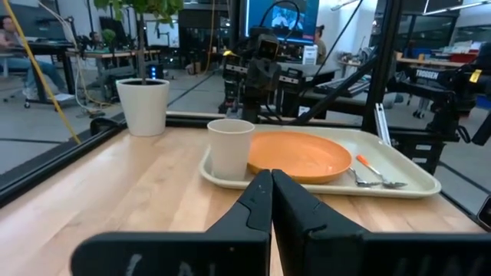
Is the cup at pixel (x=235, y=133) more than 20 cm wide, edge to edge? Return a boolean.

False

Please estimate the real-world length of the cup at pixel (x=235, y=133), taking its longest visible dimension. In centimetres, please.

11.4 cm

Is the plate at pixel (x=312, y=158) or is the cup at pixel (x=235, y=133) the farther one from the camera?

The plate

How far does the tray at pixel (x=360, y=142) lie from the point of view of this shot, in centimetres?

69.1 cm

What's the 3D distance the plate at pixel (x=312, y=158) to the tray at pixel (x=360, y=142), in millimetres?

214 mm

